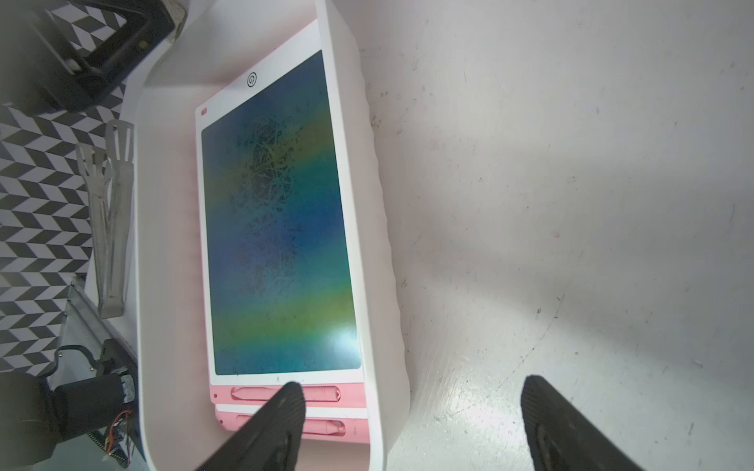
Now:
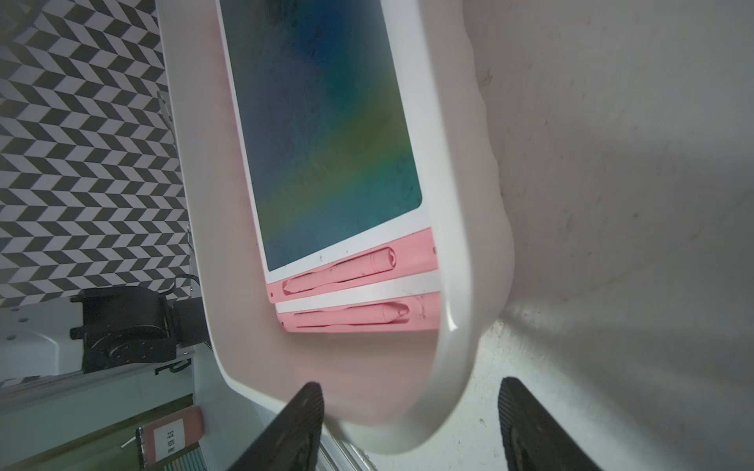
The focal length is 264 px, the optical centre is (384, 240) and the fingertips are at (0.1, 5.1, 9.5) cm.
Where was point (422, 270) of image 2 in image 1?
[356, 406]
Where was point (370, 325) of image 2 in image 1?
[315, 434]
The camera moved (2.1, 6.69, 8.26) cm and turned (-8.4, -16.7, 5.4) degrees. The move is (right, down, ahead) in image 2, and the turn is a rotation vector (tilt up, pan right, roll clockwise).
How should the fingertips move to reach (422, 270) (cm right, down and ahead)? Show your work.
In image 1: (356, 406)
Lens distortion: small, but non-square pixels can throw off triangulation
Depth ≈ 10.2 cm
Right of the camera = (x - centre x) × depth / focal length = (422 - 384) × 10.2 / 264 = 1.5 cm
Down from the camera = (y - centre y) × depth / focal length = (270 - 240) × 10.2 / 264 = 1.2 cm
Offset = (right, down, depth) - fingertips = (1.5, 1.2, 10.2) - (0.1, 5.1, 9.5) = (1.4, -3.9, 0.7) cm
Would closing now pinch that exact spot? no
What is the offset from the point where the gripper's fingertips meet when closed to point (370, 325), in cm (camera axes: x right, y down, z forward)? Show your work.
In image 1: (315, 434)
Lens distortion: small, but non-square pixels can throw off triangulation
Depth ≈ 12.2 cm
Right of the camera ≈ -0.7 cm
Down from the camera ≈ 3.7 cm
Offset = (right, down, depth) - fingertips = (-0.7, 3.7, 12.2) - (0.1, 5.1, 9.5) = (-0.8, -1.4, 2.7) cm
Would closing now pinch that exact spot? no
